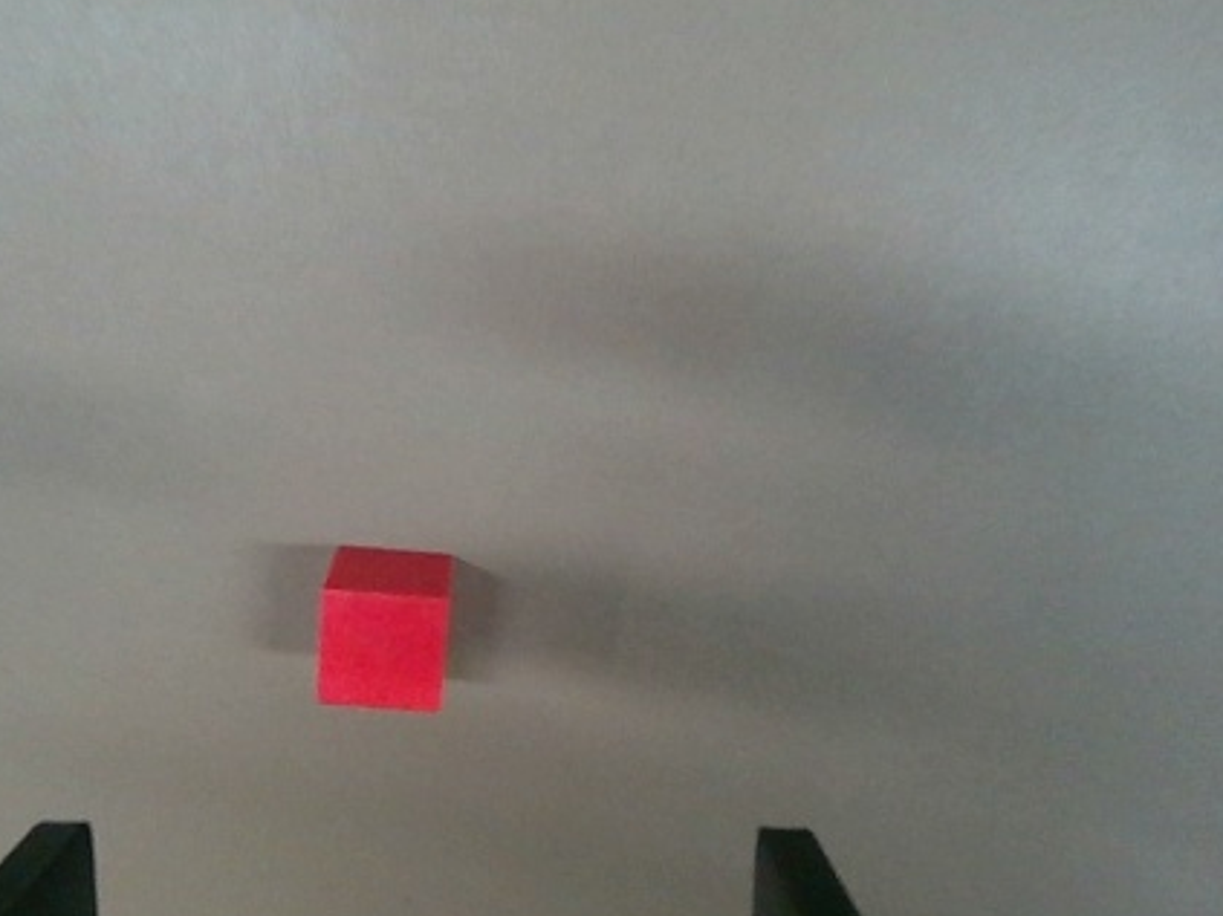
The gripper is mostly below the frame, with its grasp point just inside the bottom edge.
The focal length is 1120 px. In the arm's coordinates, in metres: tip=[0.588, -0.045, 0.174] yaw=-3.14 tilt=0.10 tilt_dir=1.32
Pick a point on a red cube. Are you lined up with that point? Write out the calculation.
Red cube: pixel (385, 631)
Going straight down, the gripper lands at: (474, 593)
Offset right in the image ≈ -0.022 m
Offset up in the image ≈ -0.002 m
Image right, in the arm's axes = (cos(yaw), sin(yaw)) = (cos(-3.14), sin(-3.14)) = (-1.000, -0.002)
Image up, in the arm's axes = (-sin(yaw), cos(yaw)) = (0.002, -1.000)
Move = offset right * image right + offset up * image up = -0.022 * (-1.000, -0.002) + (-0.002) * (0.002, -1.000) = (0.022, 0.002) m
New position = tip + move = (0.588, -0.045) + (0.022, 0.002) = (0.610, -0.043) m
Length of the move = sqrt(0.022^2 + 0.002^2) = 0.022 m
Lined up (within 0.02 m)? 0.022 >= 0.02, so no
